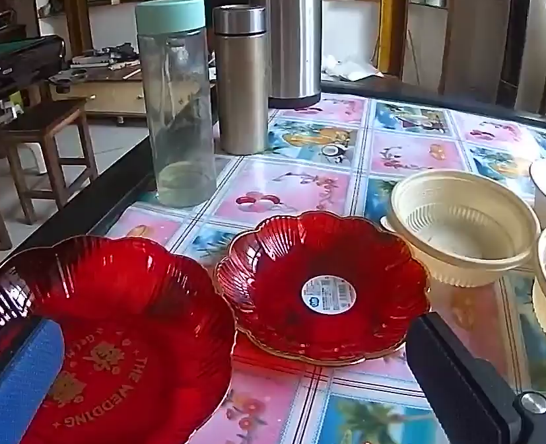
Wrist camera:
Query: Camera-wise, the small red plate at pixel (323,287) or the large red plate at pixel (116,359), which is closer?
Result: large red plate
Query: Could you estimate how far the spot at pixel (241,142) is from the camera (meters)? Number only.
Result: 0.513
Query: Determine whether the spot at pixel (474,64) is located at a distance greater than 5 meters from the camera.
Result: No.
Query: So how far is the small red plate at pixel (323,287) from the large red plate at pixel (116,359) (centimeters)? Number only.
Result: 16.9
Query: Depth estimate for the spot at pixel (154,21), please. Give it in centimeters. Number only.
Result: 31.2
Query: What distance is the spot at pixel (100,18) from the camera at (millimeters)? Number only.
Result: 2564
